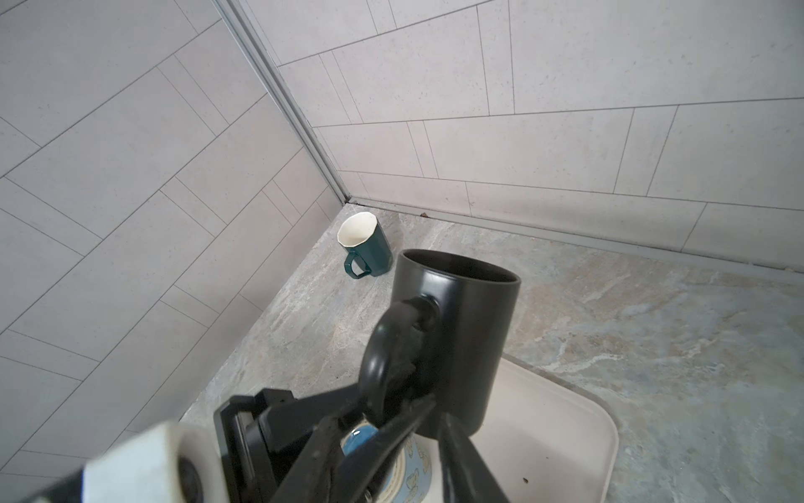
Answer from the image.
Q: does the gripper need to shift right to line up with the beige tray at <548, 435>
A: Yes
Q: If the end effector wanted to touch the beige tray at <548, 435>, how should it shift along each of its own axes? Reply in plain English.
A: The gripper should go 20.2 centimeters to the right, 23.6 centimeters down and 16.0 centimeters forward.
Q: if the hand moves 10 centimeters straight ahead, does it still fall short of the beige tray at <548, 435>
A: Yes
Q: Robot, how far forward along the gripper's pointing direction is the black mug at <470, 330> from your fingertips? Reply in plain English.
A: Estimated 6.0 centimeters.
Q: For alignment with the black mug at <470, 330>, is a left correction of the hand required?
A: No
